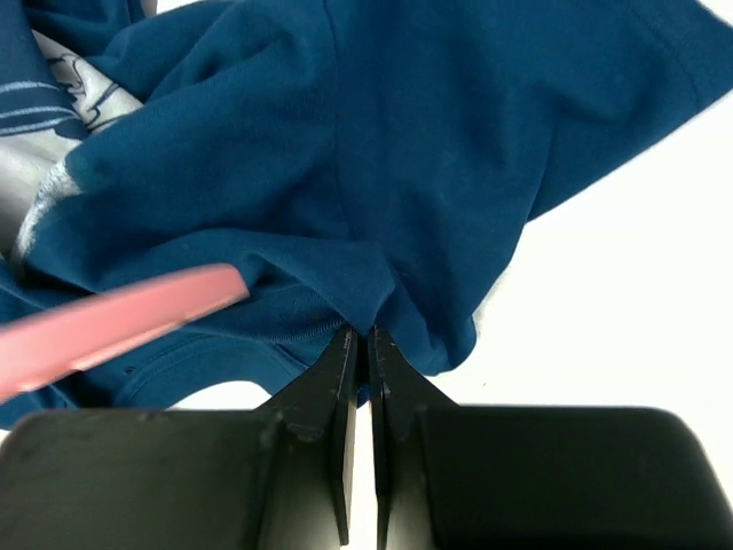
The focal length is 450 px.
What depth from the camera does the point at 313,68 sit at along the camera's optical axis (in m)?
0.163

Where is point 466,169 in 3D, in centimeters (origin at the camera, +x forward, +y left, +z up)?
(19.8, -4.6, 4.6)

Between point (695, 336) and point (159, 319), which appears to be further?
point (695, 336)

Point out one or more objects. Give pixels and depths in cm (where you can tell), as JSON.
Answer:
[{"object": "hanger", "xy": [103, 327]}, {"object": "t-shirt", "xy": [401, 138], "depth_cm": 19.3}]

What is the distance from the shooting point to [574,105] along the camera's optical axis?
182 mm

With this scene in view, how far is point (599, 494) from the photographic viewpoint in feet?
0.095

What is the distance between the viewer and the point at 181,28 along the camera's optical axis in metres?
0.173

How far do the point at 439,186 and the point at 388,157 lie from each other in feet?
0.083

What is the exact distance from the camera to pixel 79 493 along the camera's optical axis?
0.030m

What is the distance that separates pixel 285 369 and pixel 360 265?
3.00 inches

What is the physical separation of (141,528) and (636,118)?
21.1 centimetres

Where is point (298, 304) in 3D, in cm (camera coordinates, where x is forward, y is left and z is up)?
(16.7, 2.4, -1.1)

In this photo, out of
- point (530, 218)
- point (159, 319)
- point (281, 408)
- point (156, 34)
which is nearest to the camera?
point (281, 408)

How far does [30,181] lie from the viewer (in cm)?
16.5

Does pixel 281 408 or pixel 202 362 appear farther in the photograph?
pixel 202 362

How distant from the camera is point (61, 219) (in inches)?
6.08

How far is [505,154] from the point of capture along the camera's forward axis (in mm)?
193

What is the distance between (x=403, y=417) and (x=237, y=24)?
15.2 centimetres
